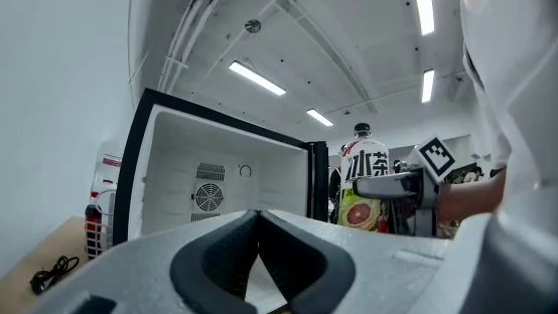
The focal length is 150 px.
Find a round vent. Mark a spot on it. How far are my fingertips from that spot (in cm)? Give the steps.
Where the fingertips would meet: at (267, 207), depth ≈ 11.0 cm
Round vent: at (208, 197), depth ≈ 42.8 cm
Forward = object depth - fingertip depth = 42.8 - 11.0 = 31.8 cm
Right of the fingertips ≈ -15.3 cm
Down from the fingertips ≈ 12.6 cm
Straight-line distance = √(forward² + right² + down²) = √(31.8² + (-15.3)² + 12.6²) = 37.5 cm
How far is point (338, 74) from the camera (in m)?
3.194
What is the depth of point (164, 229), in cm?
33.2
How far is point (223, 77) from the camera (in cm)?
381.4
